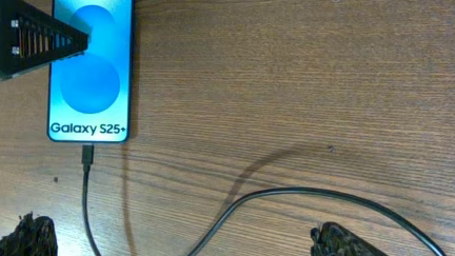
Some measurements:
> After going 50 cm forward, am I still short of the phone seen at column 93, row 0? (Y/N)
N
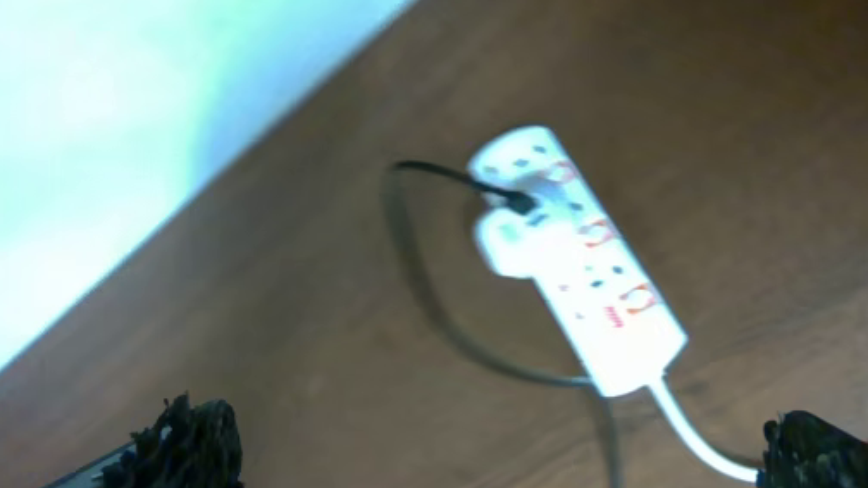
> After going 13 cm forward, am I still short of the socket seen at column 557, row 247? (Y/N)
Y
